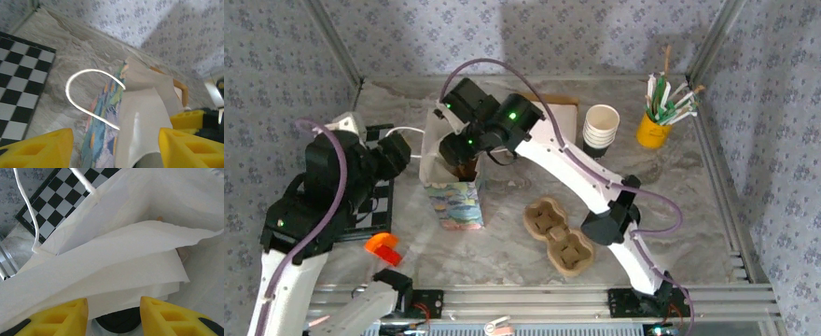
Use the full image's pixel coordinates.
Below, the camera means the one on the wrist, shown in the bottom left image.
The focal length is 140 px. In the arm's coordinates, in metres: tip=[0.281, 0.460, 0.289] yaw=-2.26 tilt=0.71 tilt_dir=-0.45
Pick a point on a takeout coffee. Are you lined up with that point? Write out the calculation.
Takeout coffee: pixel (117, 322)
Where the gripper would land if lowered vertically: (134, 291)
Offset right in the image ~ -0.022 m
Offset up in the image ~ -0.044 m
Image right, in the arm's axes = (cos(yaw), sin(yaw)) = (cos(-2.26), sin(-2.26)) = (-0.636, -0.772)
Image up, in the arm's axes = (-sin(yaw), cos(yaw)) = (0.772, -0.636)
Move = offset right * image right + offset up * image up = -0.022 * (-0.636, -0.772) + (-0.044) * (0.772, -0.636) = (-0.020, 0.045) m
Target = tip + move = (0.281, 0.460) + (-0.020, 0.045) = (0.261, 0.505) m
Distance to move = sqrt((-0.020)**2 + 0.045**2) = 0.049 m
Lined up (within 0.02 m)? 0.049 >= 0.02, so no
